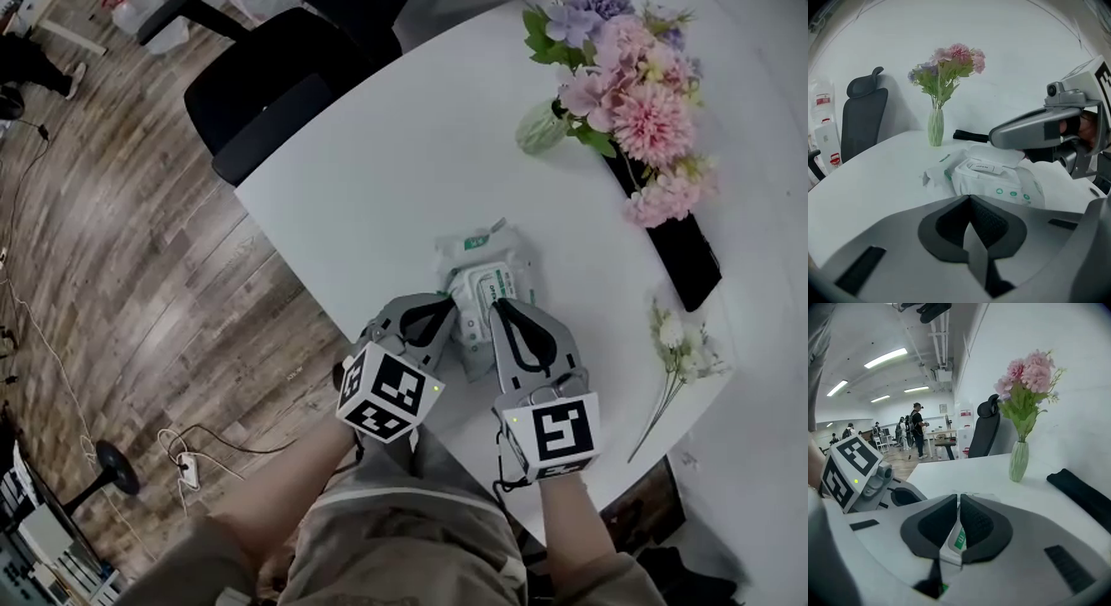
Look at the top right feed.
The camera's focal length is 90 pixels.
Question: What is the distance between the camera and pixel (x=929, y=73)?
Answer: approx. 21.1 centimetres

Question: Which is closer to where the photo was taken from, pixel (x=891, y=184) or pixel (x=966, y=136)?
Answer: pixel (x=891, y=184)

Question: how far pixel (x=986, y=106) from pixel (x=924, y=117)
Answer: approx. 36.2 centimetres

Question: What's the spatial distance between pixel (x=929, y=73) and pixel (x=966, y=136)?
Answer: approx. 30.1 centimetres

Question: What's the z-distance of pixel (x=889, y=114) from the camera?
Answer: approx. 49.4 centimetres

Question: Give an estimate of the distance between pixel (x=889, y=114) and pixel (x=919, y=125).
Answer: approx. 23.1 centimetres

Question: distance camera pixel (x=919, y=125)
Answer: approx. 52.2 centimetres

